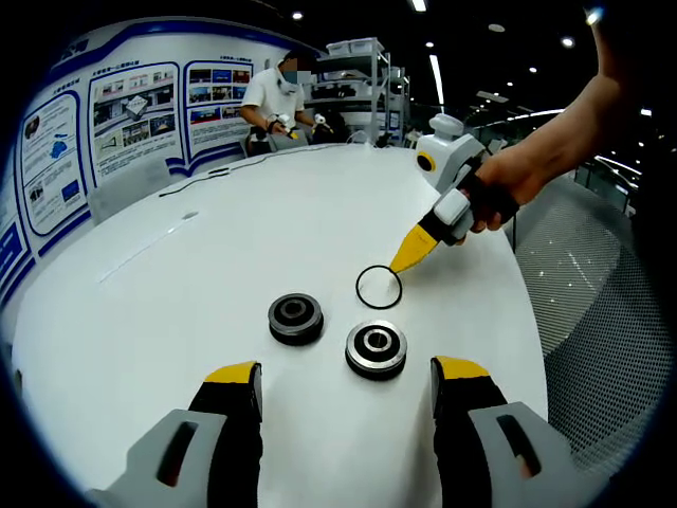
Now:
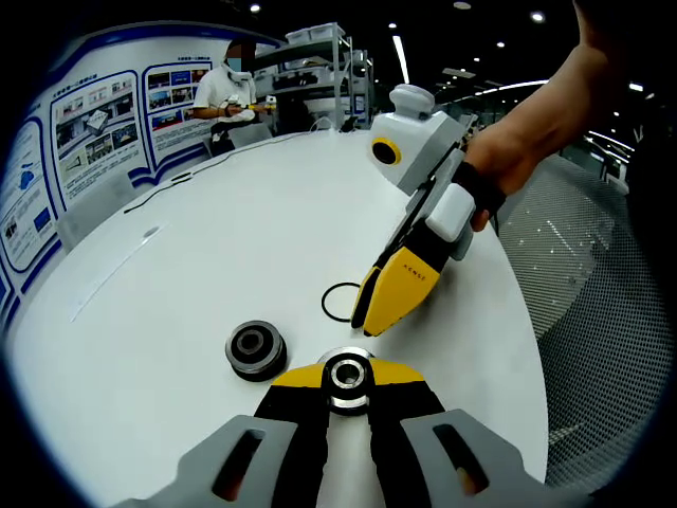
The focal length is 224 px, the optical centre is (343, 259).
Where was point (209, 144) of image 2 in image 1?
[245, 144]
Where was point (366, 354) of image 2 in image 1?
[394, 327]
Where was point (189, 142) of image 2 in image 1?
[225, 140]
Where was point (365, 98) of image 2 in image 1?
[400, 116]
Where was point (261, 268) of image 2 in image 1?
[302, 256]
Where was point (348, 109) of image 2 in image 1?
[383, 125]
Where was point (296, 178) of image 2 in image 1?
[334, 185]
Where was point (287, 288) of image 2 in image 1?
[325, 274]
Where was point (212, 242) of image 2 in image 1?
[254, 230]
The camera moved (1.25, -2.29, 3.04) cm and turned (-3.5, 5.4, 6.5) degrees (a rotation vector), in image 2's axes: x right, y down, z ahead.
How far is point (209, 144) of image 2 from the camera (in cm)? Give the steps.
In image 1: (245, 144)
Lens distortion: too large to triangulate
Estimated depth ≈ 207.4 cm
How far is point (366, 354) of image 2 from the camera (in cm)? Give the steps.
In image 1: (394, 327)
Lens distortion: small
Corrected for the turn = (394, 327) rotated by (3.5, -5.4, -6.5) degrees = (378, 306)
Parallax in y = 306 − 354 = -48 px
Pixels from centre = 306 − 259 = 47 px
Depth = (focal length × move down − pixels from centre × move ahead) / parallax = (224 × (-2.29) − 47 × 3.04) / (-48) = (-512.96 − 142.88) / (-48) = -655.84 / (-48) = 13.7 cm
